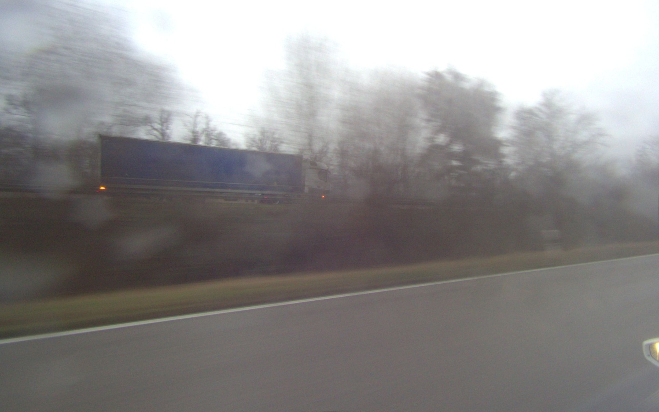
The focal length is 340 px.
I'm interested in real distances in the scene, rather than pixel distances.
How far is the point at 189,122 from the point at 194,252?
3601mm

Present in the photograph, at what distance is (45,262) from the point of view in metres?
7.44

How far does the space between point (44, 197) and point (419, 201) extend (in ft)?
41.7

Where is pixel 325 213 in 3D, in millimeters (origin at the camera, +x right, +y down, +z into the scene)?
(-211, 154, 11785)

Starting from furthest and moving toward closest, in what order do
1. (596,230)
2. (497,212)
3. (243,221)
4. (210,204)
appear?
(596,230), (497,212), (210,204), (243,221)

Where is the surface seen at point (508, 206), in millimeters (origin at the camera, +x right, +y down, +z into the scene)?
(10030, -128, 19221)

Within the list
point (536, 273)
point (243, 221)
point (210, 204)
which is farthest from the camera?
point (210, 204)

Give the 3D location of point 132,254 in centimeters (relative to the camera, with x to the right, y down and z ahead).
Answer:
(-500, 111, 845)

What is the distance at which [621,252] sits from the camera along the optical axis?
1166cm

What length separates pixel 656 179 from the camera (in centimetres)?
2802

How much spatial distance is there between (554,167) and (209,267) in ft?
71.3

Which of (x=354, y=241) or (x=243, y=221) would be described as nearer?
(x=243, y=221)

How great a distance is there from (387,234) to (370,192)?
160 centimetres

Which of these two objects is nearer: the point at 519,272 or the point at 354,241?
the point at 519,272

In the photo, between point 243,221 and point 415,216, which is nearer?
point 243,221

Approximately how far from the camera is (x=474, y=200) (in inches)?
618

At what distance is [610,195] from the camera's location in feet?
75.8

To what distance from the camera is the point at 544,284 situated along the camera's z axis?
6.70 metres

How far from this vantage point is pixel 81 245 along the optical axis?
7.80m

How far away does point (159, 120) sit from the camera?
975cm

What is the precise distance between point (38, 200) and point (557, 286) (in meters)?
11.2

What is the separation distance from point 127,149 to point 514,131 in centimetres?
2193

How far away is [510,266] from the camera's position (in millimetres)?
8674
